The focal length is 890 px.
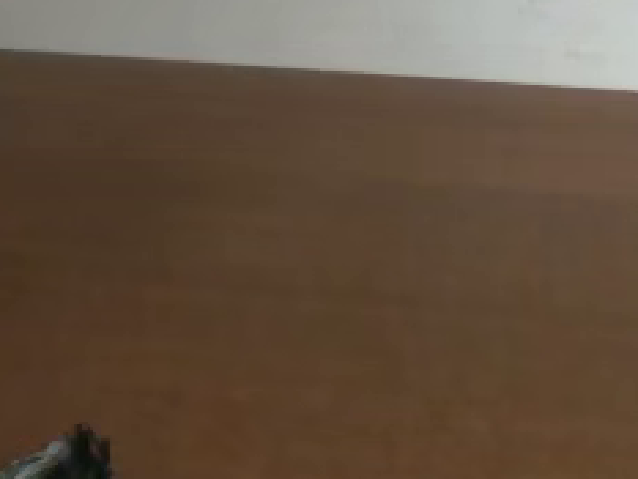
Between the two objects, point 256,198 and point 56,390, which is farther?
point 256,198

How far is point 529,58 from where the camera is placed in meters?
0.61

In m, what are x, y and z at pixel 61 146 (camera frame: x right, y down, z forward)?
(-0.152, -0.058, 0.596)

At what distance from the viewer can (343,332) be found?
0.40 m

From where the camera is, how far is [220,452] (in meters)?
0.35

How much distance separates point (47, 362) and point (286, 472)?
5.03 inches

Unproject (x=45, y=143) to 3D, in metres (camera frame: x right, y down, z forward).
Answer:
(-0.163, -0.060, 0.602)

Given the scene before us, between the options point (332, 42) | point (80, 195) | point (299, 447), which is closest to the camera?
point (299, 447)

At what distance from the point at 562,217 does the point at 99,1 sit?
0.41m

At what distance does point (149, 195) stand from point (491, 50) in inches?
9.83

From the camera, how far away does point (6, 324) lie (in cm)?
44.3

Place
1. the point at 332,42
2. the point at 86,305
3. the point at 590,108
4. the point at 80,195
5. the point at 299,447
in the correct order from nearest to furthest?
the point at 299,447
the point at 86,305
the point at 80,195
the point at 590,108
the point at 332,42

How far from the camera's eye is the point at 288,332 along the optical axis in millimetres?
409

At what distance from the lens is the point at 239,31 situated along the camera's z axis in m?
0.67

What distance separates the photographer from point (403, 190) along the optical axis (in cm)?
50.5

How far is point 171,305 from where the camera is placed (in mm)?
439

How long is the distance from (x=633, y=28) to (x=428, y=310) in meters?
0.28

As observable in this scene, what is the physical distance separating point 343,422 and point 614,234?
0.587 ft

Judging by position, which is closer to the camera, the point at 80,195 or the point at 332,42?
the point at 80,195

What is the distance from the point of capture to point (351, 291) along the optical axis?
1.408 feet

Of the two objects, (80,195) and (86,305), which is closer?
(86,305)

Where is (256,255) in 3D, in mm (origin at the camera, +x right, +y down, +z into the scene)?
(-29, 8, 465)

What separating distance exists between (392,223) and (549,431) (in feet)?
0.56
